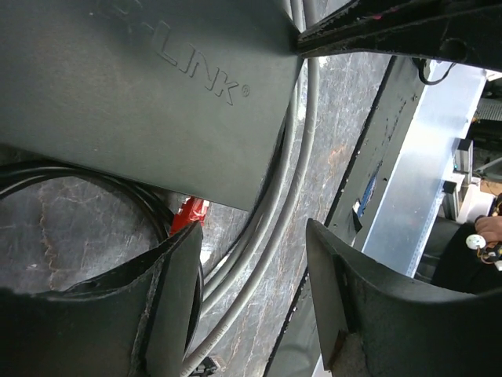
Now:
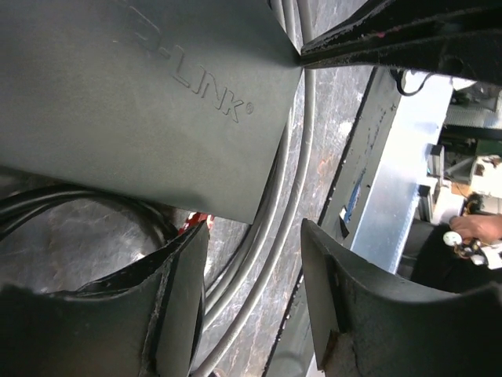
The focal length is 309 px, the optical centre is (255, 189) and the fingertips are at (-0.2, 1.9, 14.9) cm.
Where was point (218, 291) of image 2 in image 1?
[217, 279]
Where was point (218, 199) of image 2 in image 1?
[211, 184]
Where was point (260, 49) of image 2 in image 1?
[256, 28]
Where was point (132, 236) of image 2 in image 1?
[126, 218]
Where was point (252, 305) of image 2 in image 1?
[256, 294]
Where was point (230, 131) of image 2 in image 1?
[224, 114]
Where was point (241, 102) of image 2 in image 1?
[235, 84]
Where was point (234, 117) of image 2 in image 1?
[228, 99]
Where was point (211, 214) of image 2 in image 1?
[202, 199]
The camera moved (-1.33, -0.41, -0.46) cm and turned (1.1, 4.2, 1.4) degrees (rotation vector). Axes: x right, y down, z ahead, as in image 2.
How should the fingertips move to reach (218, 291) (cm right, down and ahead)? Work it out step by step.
Same point in image 1: (217, 279)
Lens distortion: small
With the camera's turn undone = (217, 279) rotated by (-1.1, -4.2, -1.4) degrees = (196, 288)
Shift in x = 196 - 218 = -22 px
Pixels from centre = 196 - 255 = -59 px
Depth = (focal length · move right - pixels from centre · move ahead) / shift = (309 · (-1.33) - (-59) · (-0.46)) / (-22) = (-410.97 - 27.14) / (-22) = -438.11 / (-22) = 19.9 cm
Right of the camera = (x - centre x) · depth / focal length = (218 - 255) · 19.9 / 309 = -2.4 cm
Down from the camera = (y - centre y) · depth / focal length = (291 - 189) · 19.9 / 309 = 6.6 cm
From the fingertips = (right, down, depth) - fingertips = (-2.4, 6.6, 19.9) - (-0.2, 1.9, 14.9) = (-2.2, 4.7, 5.0) cm
Between the fingers? no
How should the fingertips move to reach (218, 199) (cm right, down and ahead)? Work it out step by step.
Same point in image 1: (211, 184)
Lens distortion: small
With the camera's turn undone = (211, 184) rotated by (-1.1, -4.2, -1.4) degrees = (188, 191)
Shift in x = 188 - 218 = -30 px
Pixels from centre = 188 - 255 = -67 px
Depth = (focal length · move right - pixels from centre · move ahead) / shift = (309 · (-1.33) - (-67) · (-0.46)) / (-30) = (-410.97 - 30.82) / (-30) = -441.79 / (-30) = 14.7 cm
Right of the camera = (x - centre x) · depth / focal length = (218 - 255) · 14.7 / 309 = -1.8 cm
Down from the camera = (y - centre y) · depth / focal length = (199 - 189) · 14.7 / 309 = 0.5 cm
From the fingertips = (right, down, depth) - fingertips = (-1.8, 0.5, 14.7) - (-0.2, 1.9, 14.9) = (-1.6, -1.4, -0.2) cm
Between the fingers? maybe
